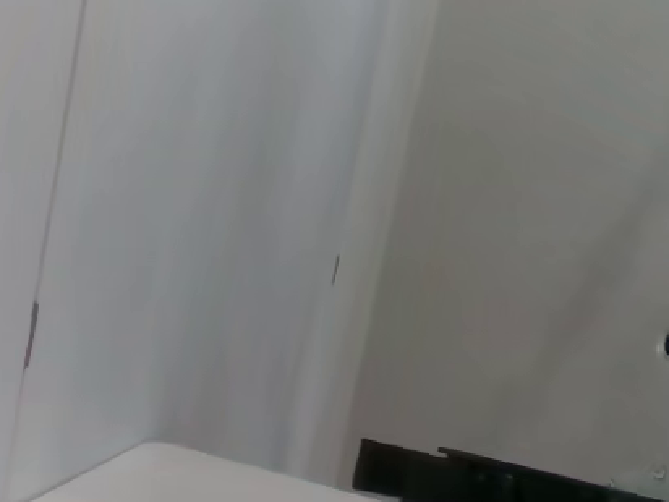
How far does the surface at (606, 378) lie from the point of view of this shot (inches)? Reply in plain English.
Answer: The depth is 60.9 inches.
Give the depth of the surface at (525, 169) relative to the camera. Give it in inches. Reply in plain English.
Answer: I'd estimate 61.3 inches.
Does the surface at (47, 366) lie beyond 10 inches of the camera?
Answer: Yes.
Estimate how far the surface at (606, 378) lies from the surface at (130, 224) in the physical scene. Give it in inches. Reply in plain English.
Answer: It's about 41.1 inches.
What's the distance to the surface at (331, 195) from the camera position (inches)? Reply in plain English.
Answer: Looks like 46.9 inches.
Compute the depth of the surface at (130, 224) in camera coordinates. Give it in inches. Reply in plain English.
Answer: Depth: 27.7 inches.
